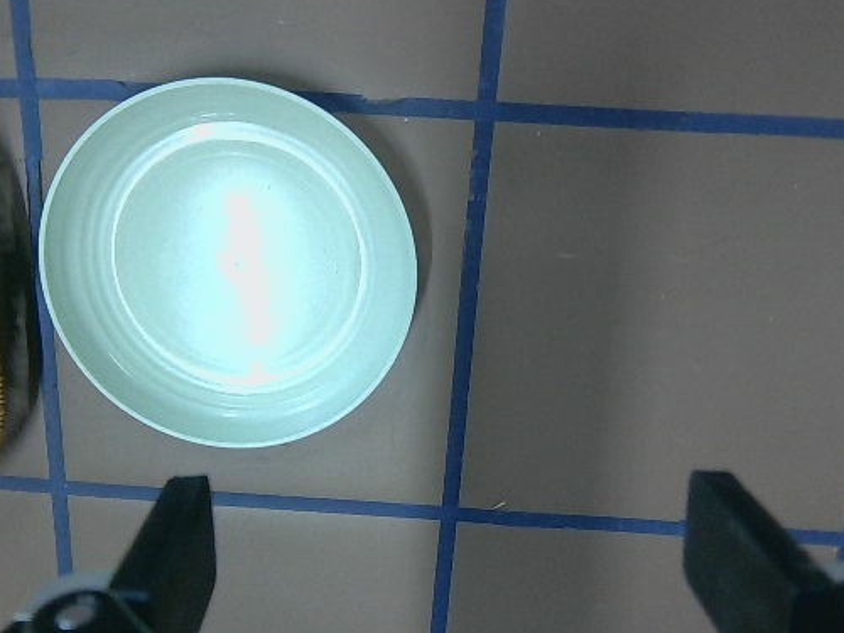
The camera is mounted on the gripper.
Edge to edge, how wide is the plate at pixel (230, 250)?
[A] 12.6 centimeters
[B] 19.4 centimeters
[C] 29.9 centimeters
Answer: [B]
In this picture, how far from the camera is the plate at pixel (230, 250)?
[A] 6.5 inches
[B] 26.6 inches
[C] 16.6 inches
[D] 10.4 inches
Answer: [C]
